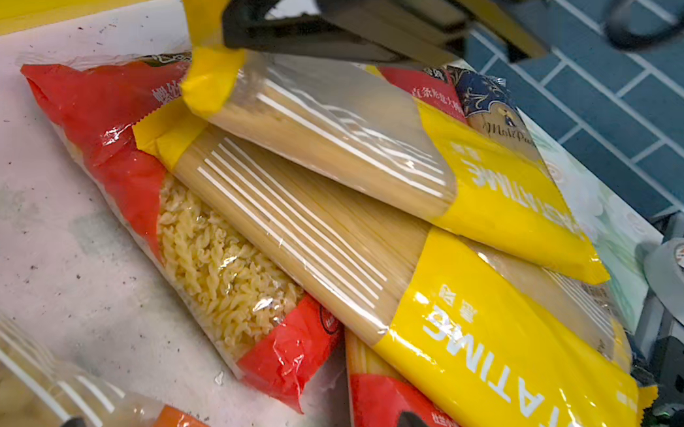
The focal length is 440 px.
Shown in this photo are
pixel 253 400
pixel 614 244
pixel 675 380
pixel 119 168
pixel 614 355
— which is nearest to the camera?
pixel 119 168

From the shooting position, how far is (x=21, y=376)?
0.120 meters

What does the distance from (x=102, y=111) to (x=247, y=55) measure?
0.097 metres

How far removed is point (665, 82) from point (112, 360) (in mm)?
597

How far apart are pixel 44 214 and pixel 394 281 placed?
0.640 feet

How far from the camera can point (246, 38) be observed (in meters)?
0.157

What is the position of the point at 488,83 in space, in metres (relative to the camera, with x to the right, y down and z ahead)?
(0.142, -0.126, 0.492)

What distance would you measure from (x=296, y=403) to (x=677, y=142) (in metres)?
0.539

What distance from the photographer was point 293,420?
0.241 meters

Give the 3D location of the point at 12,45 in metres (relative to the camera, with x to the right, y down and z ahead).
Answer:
(-0.232, -0.111, 0.259)

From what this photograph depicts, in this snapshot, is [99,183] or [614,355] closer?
[99,183]

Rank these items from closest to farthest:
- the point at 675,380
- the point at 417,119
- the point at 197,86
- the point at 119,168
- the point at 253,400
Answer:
the point at 197,86 → the point at 119,168 → the point at 253,400 → the point at 417,119 → the point at 675,380

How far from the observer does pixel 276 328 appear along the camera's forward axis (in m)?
0.218

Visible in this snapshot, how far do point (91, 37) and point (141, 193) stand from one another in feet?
0.568

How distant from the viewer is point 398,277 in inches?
9.60

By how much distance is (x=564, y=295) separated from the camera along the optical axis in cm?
31.8

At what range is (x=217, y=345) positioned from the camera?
22.1 centimetres

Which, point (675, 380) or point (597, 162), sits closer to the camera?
point (675, 380)

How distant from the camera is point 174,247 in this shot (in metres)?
0.214

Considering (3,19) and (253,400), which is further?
(3,19)

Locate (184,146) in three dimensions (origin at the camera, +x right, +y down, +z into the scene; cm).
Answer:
(-8.0, -3.1, 20.9)

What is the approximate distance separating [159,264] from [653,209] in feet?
1.960

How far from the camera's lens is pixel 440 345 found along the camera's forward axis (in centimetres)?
24.3
